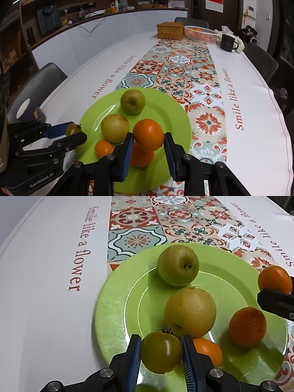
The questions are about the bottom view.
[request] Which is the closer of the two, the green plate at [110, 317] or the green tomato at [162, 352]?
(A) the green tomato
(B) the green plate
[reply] (A)
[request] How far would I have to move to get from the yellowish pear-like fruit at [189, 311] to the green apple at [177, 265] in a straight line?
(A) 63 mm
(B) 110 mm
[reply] (A)
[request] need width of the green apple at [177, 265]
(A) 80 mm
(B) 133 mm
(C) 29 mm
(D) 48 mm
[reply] (D)
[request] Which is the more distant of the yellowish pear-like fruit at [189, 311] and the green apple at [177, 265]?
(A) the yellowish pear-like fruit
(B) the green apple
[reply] (B)
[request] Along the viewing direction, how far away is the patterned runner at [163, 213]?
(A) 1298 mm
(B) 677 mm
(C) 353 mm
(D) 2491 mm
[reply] (C)
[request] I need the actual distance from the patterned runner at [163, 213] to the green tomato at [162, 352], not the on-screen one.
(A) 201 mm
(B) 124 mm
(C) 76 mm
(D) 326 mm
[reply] (D)
